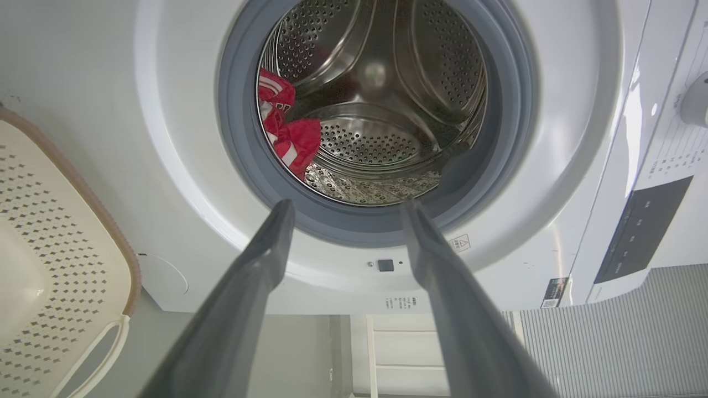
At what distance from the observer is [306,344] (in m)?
1.26

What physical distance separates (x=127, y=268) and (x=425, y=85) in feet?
2.09

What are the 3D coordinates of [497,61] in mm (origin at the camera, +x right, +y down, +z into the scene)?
(138, -123, 254)

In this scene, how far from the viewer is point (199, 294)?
1.590ft

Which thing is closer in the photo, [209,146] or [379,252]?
[209,146]

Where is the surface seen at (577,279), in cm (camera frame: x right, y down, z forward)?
(31.3, 12.4, 36.5)

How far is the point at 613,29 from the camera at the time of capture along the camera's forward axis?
0.715ft

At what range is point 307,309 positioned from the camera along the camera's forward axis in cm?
46.2

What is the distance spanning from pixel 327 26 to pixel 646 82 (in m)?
0.55

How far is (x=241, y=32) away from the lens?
26.5 cm

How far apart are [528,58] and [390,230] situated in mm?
249

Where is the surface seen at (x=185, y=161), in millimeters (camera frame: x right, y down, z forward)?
(-217, -39, 352)

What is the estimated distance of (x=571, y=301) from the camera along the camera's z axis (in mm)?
387

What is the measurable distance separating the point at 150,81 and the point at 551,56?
1.351ft

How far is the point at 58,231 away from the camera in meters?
0.34

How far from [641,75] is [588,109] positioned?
4.8cm

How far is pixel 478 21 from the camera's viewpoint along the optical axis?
240mm

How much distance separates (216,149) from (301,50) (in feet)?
1.29

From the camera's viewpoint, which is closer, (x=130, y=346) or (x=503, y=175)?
(x=503, y=175)

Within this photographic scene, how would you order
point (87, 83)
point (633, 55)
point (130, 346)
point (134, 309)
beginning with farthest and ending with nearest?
point (130, 346) → point (134, 309) → point (87, 83) → point (633, 55)

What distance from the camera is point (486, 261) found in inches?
14.45

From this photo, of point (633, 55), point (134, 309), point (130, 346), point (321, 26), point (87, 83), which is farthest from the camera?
point (321, 26)

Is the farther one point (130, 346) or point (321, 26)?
point (321, 26)
